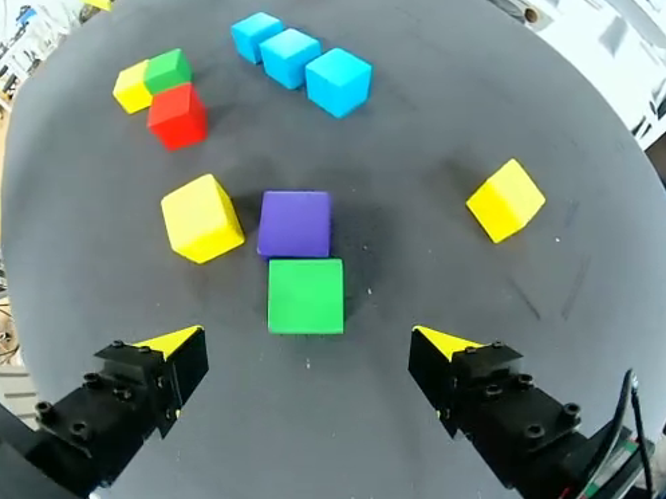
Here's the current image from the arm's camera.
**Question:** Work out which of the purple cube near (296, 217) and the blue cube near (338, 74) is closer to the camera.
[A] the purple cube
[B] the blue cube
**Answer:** [A] the purple cube

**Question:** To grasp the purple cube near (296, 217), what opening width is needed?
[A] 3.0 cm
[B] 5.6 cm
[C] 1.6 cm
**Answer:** [A] 3.0 cm

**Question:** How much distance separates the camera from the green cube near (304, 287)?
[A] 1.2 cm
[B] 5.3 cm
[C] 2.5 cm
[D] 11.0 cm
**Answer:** [D] 11.0 cm

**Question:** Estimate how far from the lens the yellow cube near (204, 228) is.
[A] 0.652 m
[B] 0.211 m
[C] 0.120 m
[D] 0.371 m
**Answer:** [C] 0.120 m

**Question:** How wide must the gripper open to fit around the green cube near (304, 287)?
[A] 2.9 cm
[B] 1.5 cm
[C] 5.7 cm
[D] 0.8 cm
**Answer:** [A] 2.9 cm

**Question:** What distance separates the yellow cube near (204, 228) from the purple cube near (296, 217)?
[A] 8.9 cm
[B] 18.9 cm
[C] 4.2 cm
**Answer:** [C] 4.2 cm

